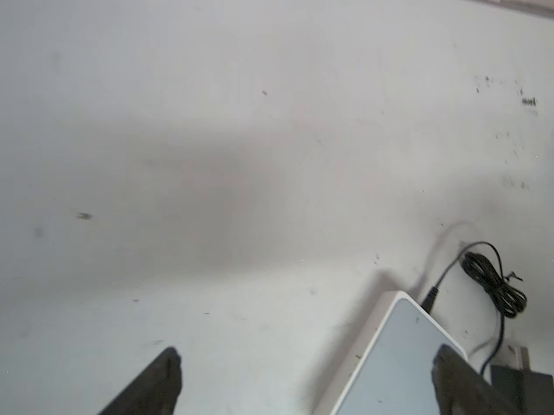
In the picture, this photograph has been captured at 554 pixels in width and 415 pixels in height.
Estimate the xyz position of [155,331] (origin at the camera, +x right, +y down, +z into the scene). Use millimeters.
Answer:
(-73, 70, 192)

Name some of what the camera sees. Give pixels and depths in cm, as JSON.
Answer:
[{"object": "black lead", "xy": [491, 281], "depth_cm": 23.4}]

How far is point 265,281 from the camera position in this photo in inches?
8.31

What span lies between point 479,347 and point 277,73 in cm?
27.5

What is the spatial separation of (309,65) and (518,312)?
0.903 feet

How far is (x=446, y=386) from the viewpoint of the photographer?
0.273 feet

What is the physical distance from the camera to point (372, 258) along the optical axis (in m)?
0.23

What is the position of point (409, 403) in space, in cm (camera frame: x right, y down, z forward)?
(8.6, 11.7, 18.7)

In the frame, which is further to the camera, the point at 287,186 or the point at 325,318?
the point at 287,186

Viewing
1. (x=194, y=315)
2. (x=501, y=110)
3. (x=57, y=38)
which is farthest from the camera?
(x=501, y=110)

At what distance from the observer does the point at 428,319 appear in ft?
0.67

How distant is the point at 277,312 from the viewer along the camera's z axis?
0.21m

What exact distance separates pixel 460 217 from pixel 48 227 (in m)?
0.32

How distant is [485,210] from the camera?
0.27 metres

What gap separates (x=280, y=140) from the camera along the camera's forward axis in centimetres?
24.3

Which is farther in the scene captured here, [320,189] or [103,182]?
[320,189]

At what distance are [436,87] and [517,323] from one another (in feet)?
0.74

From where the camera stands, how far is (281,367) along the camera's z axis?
19.9 cm
